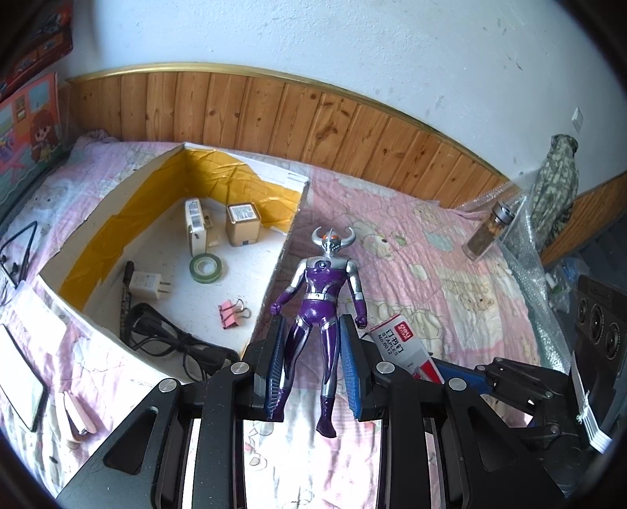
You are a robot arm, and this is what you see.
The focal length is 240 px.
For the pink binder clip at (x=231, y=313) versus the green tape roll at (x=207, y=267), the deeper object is the green tape roll.
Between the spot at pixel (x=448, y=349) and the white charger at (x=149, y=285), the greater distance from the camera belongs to the spot at pixel (x=448, y=349).
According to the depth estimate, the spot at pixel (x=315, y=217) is 0.472 m from the camera.
